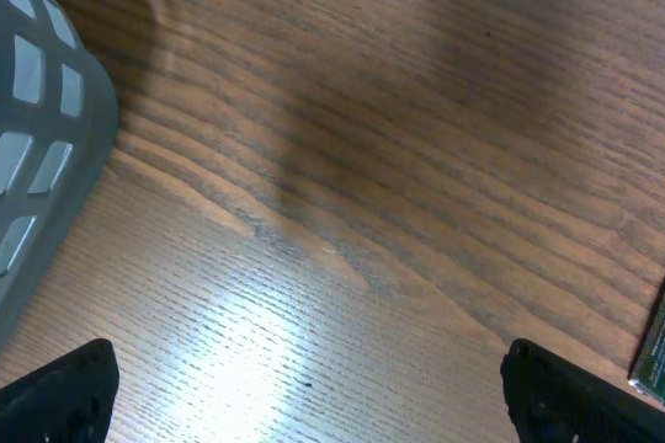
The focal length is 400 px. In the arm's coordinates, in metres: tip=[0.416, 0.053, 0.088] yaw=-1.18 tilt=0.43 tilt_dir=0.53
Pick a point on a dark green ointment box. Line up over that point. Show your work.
Dark green ointment box: pixel (663, 379)
Going straight down, the gripper lands at: (317, 285)
Error right in the image: about 0.151 m
Error up in the image: about -0.034 m
Image right, in the arm's axes = (cos(yaw), sin(yaw)) = (cos(-1.18), sin(-1.18)) = (0.381, -0.925)
Image up, in the arm's axes = (-sin(yaw), cos(yaw)) = (0.925, 0.381)
Move = error right * image right + error up * image up = 0.151 * (0.381, -0.925) + (-0.034) * (0.925, 0.381) = (0.026, -0.153) m
Goal = tip + move = (0.416, 0.053) + (0.026, -0.153) = (0.442, -0.100) m
Distance to move = sqrt(0.026^2 + (-0.153)^2) = 0.155 m
Lined up before the move (within 0.02 m)? 0.155 >= 0.02, so no
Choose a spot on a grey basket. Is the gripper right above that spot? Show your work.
Grey basket: pixel (14, 100)
Going straight down, the gripper lands at: (317, 285)
Error right in the image: about -0.089 m
Error up in the image: about 0.069 m
Image right, in the arm's axes = (cos(yaw), sin(yaw)) = (cos(-1.18), sin(-1.18)) = (0.381, -0.925)
Image up, in the arm's axes = (-sin(yaw), cos(yaw)) = (0.925, 0.381)
Move = error right * image right + error up * image up = -0.089 * (0.381, -0.925) + 0.069 * (0.925, 0.381) = (0.030, 0.109) m
Goal = tip + move = (0.416, 0.053) + (0.030, 0.109) = (0.446, 0.162) m
Distance to move = sqrt(0.030^2 + 0.109^2) = 0.113 m
Lined up (within 0.02 m)? 0.113 >= 0.02, so no
